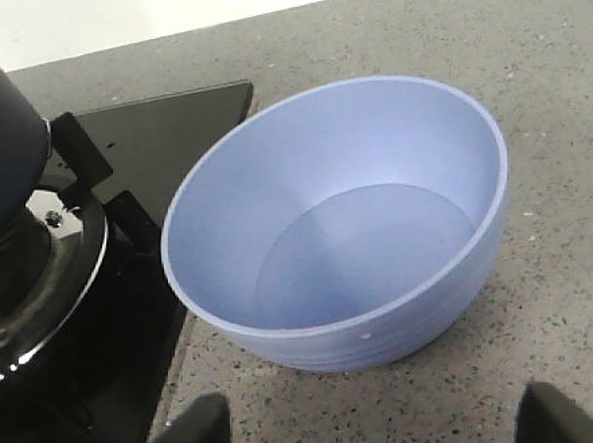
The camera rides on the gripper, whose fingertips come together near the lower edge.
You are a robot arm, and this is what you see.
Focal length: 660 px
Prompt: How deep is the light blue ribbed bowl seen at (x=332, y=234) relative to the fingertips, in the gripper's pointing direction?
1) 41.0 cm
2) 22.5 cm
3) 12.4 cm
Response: 2

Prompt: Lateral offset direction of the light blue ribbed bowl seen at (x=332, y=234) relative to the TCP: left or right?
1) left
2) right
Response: 1

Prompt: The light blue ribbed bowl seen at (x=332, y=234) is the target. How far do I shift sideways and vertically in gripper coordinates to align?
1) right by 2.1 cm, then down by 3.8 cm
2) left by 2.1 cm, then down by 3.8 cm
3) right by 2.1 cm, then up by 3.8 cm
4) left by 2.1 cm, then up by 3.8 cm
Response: 2

